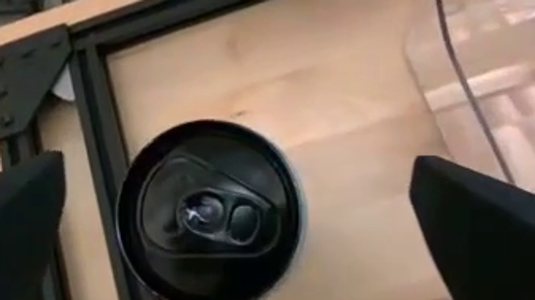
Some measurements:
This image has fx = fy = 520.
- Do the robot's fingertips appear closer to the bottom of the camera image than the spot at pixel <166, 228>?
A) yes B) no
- B)
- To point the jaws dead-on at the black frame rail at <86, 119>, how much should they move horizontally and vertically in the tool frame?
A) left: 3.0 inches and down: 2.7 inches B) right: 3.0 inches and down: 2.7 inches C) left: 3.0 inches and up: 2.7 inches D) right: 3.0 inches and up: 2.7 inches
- A)
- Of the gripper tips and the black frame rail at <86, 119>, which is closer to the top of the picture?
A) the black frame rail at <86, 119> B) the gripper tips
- A)
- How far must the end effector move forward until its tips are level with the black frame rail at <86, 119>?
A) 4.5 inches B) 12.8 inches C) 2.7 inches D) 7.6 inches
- D)
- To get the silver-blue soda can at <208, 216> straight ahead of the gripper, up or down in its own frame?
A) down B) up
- A)
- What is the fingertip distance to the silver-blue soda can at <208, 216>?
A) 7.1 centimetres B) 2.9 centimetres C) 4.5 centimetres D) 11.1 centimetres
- C)
